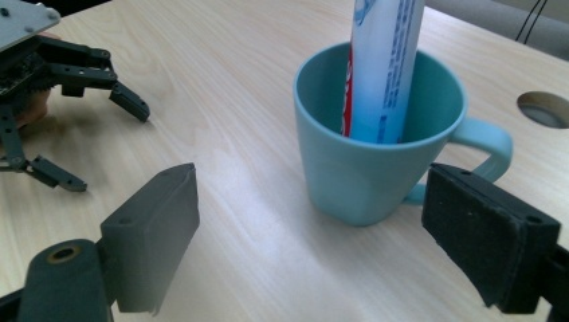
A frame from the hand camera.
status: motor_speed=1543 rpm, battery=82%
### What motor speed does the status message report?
The status message reports a motor speed of 1543 rpm.

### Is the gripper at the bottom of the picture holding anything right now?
No, its two dark jaws are open and it isn't holding anything.

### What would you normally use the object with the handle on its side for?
It is normally used for drinking hot or cold drinks.

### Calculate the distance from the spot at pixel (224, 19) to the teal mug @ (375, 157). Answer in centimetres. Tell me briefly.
Just about 36.2 centimeters.

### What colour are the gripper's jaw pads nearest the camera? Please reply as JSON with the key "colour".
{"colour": "black"}

